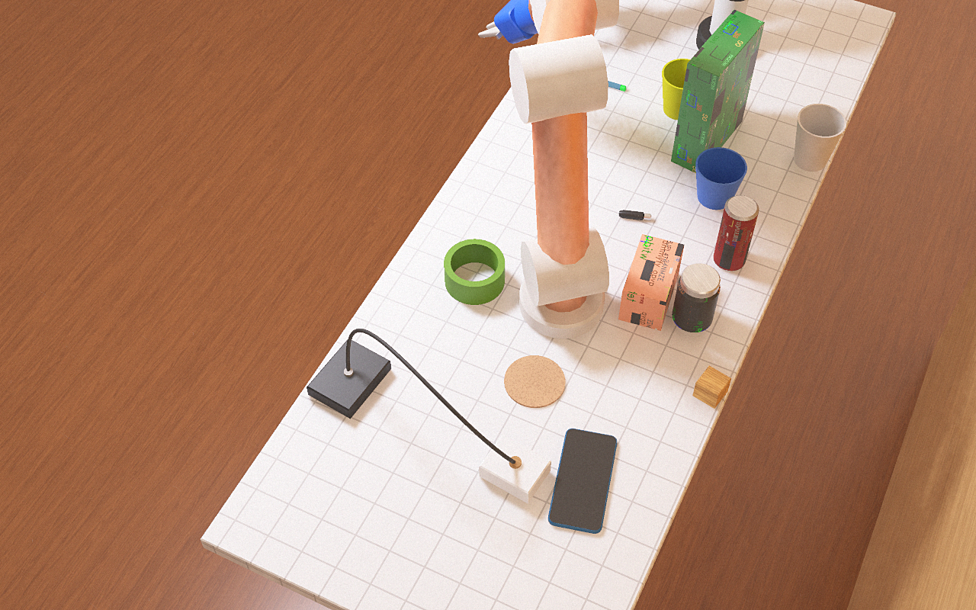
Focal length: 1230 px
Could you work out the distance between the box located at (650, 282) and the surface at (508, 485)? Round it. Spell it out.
Forty centimetres
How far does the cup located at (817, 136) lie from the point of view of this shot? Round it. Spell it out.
Two hundred six centimetres
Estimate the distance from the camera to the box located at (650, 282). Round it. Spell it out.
One hundred ninety centimetres
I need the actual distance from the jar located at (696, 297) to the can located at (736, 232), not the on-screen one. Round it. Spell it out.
Fourteen centimetres
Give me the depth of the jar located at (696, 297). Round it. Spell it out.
One hundred eighty-seven centimetres
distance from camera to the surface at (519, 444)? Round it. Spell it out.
One hundred seventy-nine centimetres
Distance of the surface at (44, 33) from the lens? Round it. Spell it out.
Three hundred seventy-seven centimetres
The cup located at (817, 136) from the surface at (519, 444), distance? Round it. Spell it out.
Seventy-five centimetres
